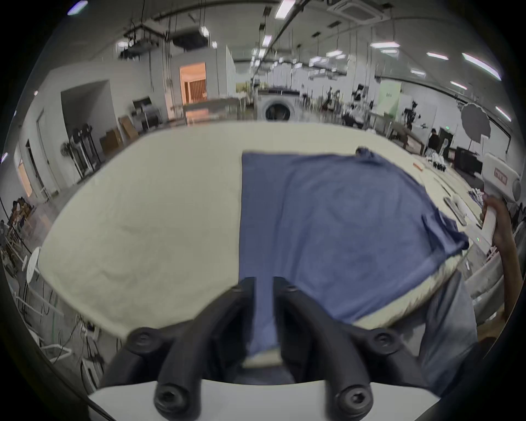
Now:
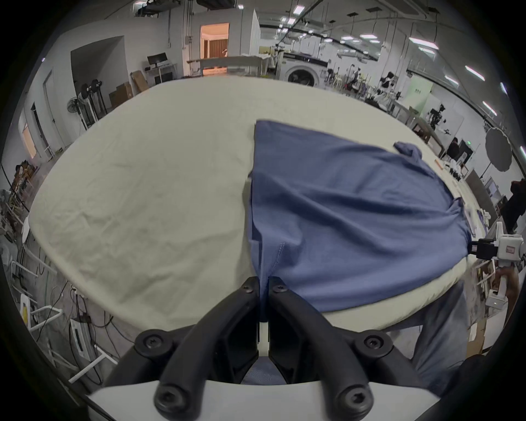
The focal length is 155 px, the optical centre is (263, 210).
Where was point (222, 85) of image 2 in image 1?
[205, 134]
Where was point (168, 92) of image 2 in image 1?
[157, 144]
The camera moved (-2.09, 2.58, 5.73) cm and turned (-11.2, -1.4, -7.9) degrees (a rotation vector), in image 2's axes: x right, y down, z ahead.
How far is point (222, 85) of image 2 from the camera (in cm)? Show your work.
Match in image 1: (205, 134)
Lens distortion: too large to triangulate
Depth ≈ 53.7 cm
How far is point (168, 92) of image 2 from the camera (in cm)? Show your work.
Match in image 1: (157, 144)
Lens distortion: too large to triangulate
Depth ≈ 48.3 cm
